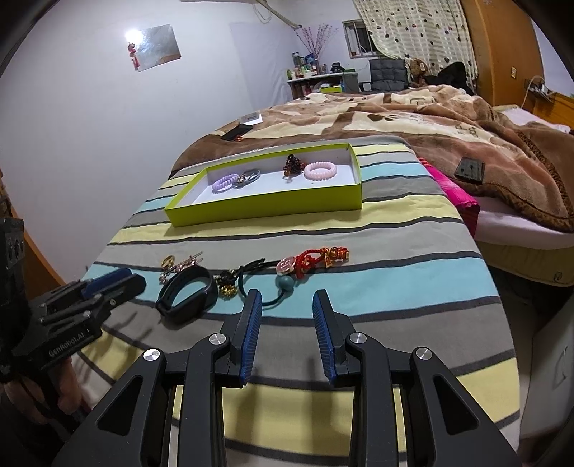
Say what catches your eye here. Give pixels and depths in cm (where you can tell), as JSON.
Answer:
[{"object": "red knot charm", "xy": [323, 257], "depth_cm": 19.1}, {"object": "lime-green tray", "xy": [265, 208], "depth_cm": 26.3}, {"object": "black band", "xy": [186, 293]}]

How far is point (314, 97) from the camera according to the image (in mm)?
1358

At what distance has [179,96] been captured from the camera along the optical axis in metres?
1.312

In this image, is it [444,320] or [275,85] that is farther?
[275,85]

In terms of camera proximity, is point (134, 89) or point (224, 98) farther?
point (224, 98)

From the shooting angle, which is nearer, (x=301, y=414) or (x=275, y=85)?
(x=301, y=414)

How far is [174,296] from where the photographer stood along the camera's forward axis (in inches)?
7.93

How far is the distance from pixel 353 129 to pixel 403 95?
683mm

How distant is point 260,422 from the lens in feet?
0.337

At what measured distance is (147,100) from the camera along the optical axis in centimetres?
111.9

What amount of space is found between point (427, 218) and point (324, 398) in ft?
0.650

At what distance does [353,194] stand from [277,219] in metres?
0.093

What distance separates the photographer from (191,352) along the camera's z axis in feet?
0.223

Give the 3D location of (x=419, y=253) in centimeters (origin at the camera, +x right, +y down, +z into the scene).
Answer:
(12.1, 1.1, 17.3)

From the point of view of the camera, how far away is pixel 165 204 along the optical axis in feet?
1.309

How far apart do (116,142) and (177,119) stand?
0.520 metres

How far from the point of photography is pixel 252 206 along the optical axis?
0.262 meters

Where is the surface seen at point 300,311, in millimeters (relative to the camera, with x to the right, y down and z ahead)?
(11, 54, 164)
